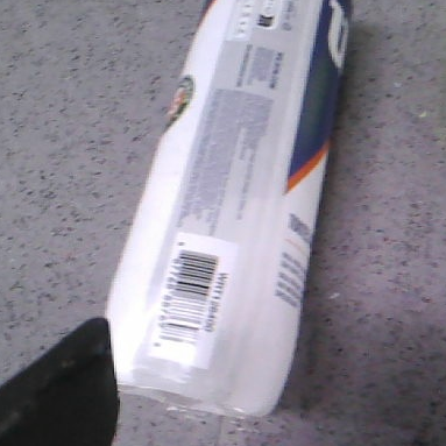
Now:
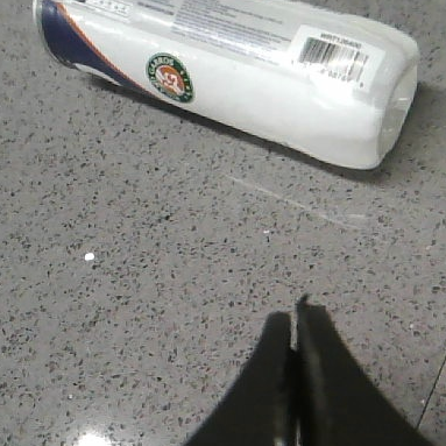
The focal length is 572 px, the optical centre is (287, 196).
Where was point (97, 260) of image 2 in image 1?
out of view
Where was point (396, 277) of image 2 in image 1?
hidden
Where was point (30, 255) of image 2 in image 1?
out of view
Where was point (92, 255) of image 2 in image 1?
out of view
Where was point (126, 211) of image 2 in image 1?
out of view
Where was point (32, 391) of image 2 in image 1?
out of view
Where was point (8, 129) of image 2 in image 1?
out of view
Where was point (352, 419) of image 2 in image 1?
on the gripper
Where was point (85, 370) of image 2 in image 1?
out of view
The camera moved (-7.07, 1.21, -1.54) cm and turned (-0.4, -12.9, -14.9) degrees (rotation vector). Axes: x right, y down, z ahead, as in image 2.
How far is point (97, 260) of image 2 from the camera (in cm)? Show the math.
In image 1: out of view, so can't triangulate
Estimated depth ≈ 31.4 cm
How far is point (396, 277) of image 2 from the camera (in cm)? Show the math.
In image 1: hidden, so can't triangulate
Estimated depth ≈ 28.7 cm
